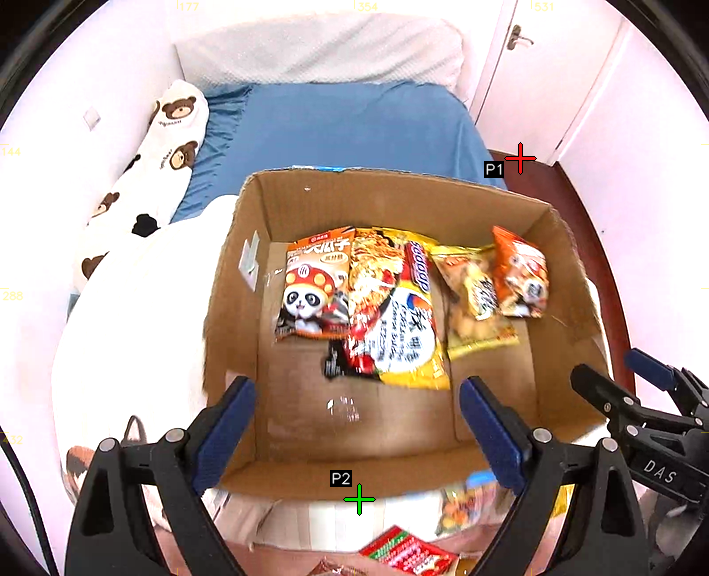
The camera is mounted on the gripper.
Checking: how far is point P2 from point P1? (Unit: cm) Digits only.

228.3

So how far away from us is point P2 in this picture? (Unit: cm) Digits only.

13.6

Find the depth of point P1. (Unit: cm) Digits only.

161.2

